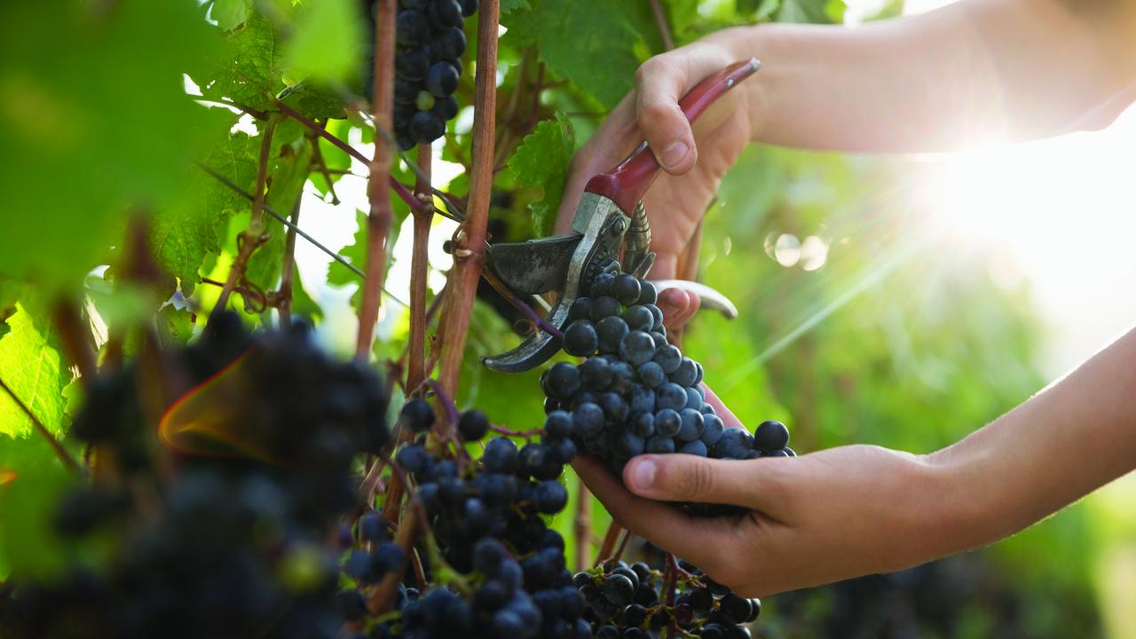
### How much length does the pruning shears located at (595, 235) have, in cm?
20.5 cm.

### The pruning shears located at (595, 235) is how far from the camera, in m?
0.654 m.

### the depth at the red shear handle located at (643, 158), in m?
0.690 m.

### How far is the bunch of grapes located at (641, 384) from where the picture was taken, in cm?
60.1 cm.

